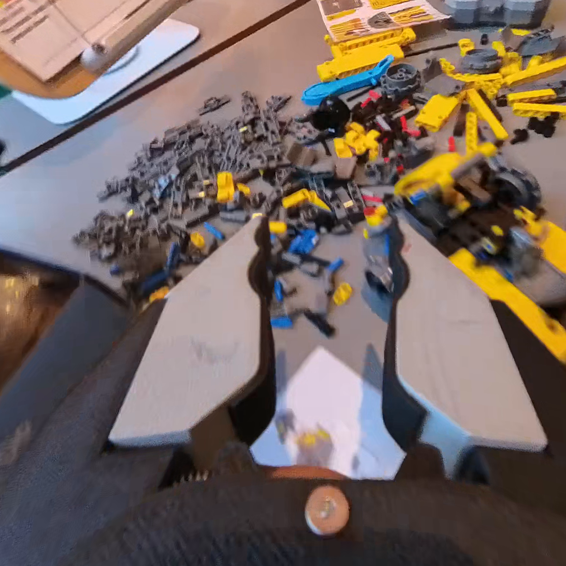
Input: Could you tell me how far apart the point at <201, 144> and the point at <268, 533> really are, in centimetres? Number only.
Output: 35.5
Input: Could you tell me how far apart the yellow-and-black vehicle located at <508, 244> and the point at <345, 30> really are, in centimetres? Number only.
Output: 35.6
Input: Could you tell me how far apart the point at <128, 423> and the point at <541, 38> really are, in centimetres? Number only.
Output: 45.7
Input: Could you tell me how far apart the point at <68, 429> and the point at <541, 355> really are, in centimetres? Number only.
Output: 9.1
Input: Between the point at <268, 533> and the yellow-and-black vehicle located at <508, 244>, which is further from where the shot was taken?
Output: yellow-and-black vehicle located at <508, 244>
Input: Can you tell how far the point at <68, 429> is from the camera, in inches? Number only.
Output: 2.8
